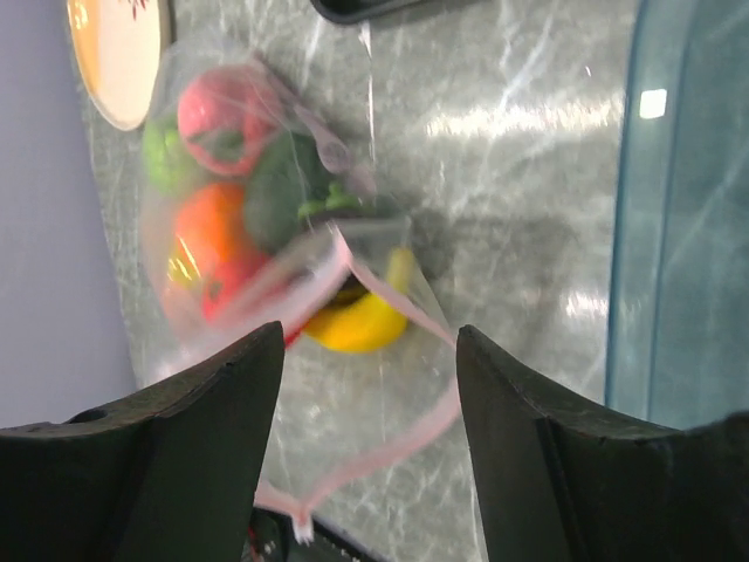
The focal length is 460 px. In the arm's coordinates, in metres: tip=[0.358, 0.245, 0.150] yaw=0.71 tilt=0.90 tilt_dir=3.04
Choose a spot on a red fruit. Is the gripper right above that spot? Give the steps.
Red fruit: at (229, 110)
Spot straight below the gripper: (541, 261)
Error right in the image ≈ -0.197 m
Error up in the image ≈ 0.084 m
Image right, in the arm's axes = (cos(yaw), sin(yaw)) = (cos(0.71), sin(0.71)) = (0.758, 0.652)
Image up, in the arm's axes = (-sin(yaw), cos(yaw)) = (-0.652, 0.758)
Move = error right · image right + error up · image up = -0.197 · (0.758, 0.652) + 0.084 · (-0.652, 0.758) = (-0.204, -0.065) m
Target = tip + move = (0.358, 0.245) + (-0.204, -0.065) = (0.154, 0.180) m
Length of the move = √((-0.204)² + (-0.065)²) = 0.214 m
Lined up (within 0.02 m)? 0.214 ≥ 0.02, so no
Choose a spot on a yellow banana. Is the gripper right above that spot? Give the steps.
Yellow banana: at (363, 327)
Spot straight below the gripper: (541, 261)
Error right in the image ≈ -0.092 m
Error up in the image ≈ -0.049 m
Image right, in the arm's axes = (cos(yaw), sin(yaw)) = (cos(0.71), sin(0.71)) = (0.758, 0.652)
Image up, in the arm's axes = (-sin(yaw), cos(yaw)) = (-0.652, 0.758)
Move = error right · image right + error up · image up = -0.092 · (0.758, 0.652) + (-0.049) · (-0.652, 0.758) = (-0.038, -0.097) m
Target = tip + move = (0.358, 0.245) + (-0.038, -0.097) = (0.320, 0.148) m
Length of the move = √((-0.038)² + (-0.097)²) = 0.104 m
Lined up (within 0.02 m)? 0.104 ≥ 0.02, so no
